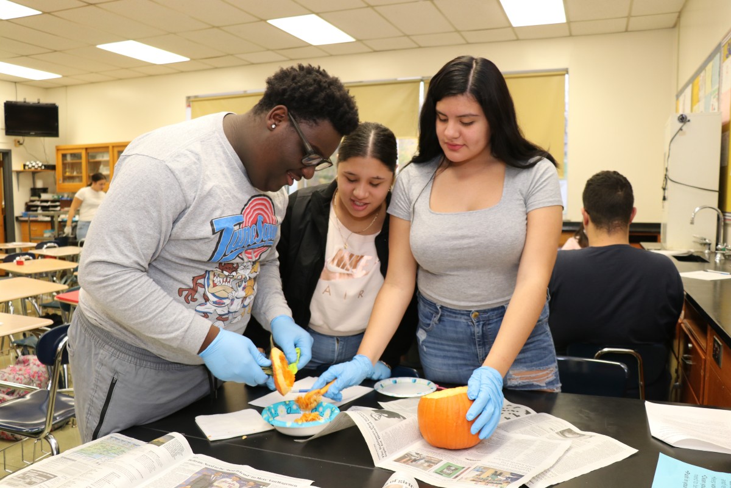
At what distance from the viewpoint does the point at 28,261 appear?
5.03 m

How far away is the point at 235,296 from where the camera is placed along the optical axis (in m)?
1.26

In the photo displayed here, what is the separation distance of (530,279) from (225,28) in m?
5.16

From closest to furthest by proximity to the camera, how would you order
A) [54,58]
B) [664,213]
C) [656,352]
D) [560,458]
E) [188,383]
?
[560,458], [188,383], [656,352], [664,213], [54,58]

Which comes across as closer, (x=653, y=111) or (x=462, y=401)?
(x=462, y=401)

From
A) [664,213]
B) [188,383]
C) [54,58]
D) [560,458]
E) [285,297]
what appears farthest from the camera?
[54,58]

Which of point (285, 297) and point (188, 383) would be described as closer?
point (188, 383)

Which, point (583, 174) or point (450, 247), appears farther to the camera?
point (583, 174)

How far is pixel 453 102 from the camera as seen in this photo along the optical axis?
139 centimetres

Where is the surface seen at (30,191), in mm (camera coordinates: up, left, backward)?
(858, 5451, -9031)

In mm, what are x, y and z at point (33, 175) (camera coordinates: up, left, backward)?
(1127, 5463, -9117)

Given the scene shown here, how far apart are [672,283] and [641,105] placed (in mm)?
4305

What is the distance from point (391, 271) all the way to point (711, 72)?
337 cm

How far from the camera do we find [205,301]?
1208 mm

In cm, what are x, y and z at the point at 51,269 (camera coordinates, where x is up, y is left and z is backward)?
(-21, 262, -462)

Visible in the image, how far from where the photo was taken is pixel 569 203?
6.04 metres

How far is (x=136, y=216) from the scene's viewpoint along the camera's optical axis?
3.40 feet

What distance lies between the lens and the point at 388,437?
1.08 metres

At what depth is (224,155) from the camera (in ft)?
3.88

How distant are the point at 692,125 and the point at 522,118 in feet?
8.27

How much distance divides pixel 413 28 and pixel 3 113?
6566 millimetres

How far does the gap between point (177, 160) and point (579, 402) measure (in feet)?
3.38

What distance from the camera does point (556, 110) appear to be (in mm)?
6035
